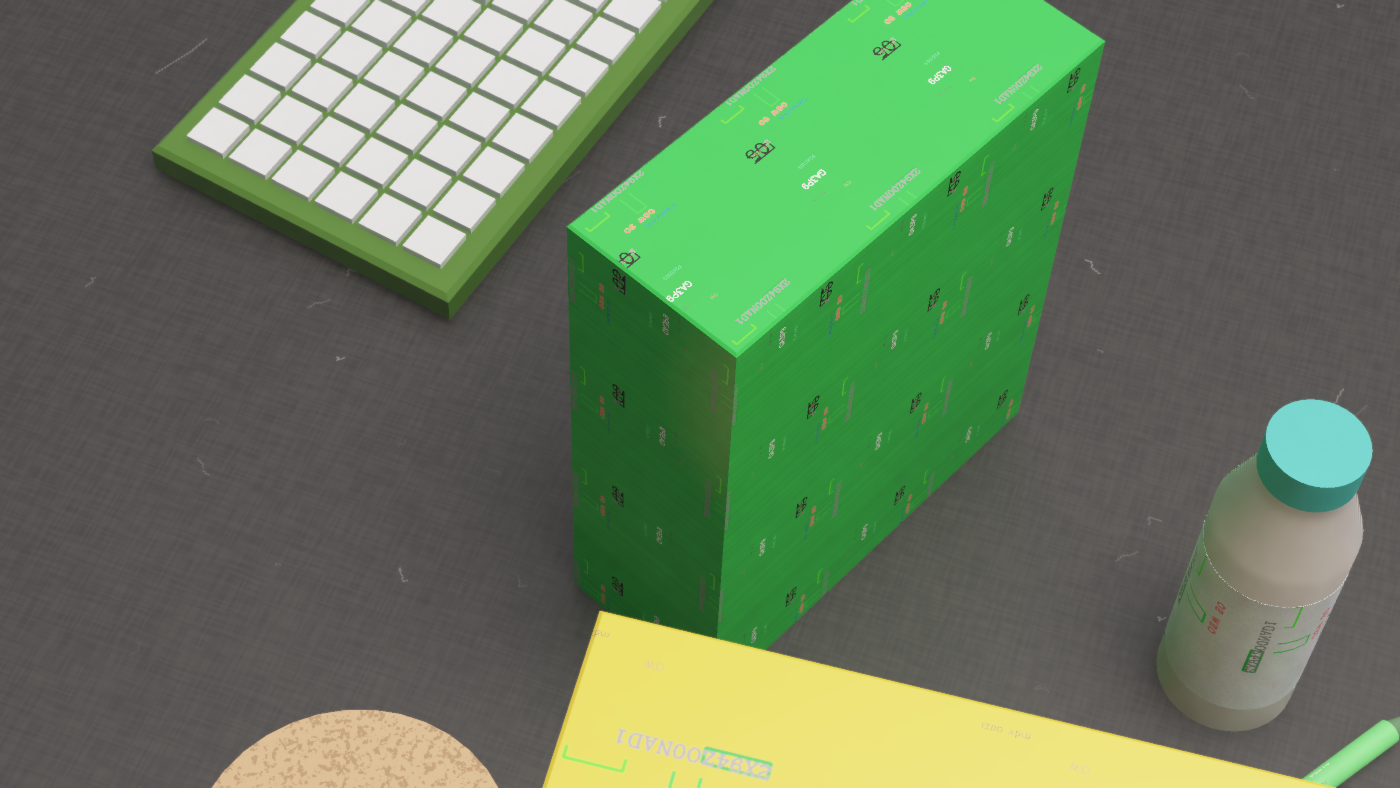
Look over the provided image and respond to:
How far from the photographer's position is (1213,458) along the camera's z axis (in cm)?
87.2

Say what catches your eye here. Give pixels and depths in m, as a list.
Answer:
- box (816,307): 0.678 m

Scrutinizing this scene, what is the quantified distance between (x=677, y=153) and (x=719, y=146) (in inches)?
0.47

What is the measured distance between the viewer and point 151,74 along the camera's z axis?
958 mm

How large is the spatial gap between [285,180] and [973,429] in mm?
263

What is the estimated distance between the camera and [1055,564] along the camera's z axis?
0.846 meters

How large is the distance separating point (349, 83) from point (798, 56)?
0.887 ft

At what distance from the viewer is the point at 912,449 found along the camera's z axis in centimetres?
81.4

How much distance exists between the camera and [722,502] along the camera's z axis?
0.716 meters

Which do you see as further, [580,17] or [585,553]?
[580,17]

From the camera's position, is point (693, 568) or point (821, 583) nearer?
point (693, 568)

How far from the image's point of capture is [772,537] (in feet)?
2.500

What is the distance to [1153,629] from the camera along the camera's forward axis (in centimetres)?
83.2

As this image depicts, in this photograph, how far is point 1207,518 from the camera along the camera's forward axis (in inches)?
29.78

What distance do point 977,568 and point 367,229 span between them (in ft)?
0.810

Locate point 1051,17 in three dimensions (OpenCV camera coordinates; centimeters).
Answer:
(10.1, -10.8, 72.8)

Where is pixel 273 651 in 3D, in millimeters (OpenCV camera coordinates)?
(-138, 83, 818)

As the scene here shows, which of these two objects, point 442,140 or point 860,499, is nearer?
point 860,499
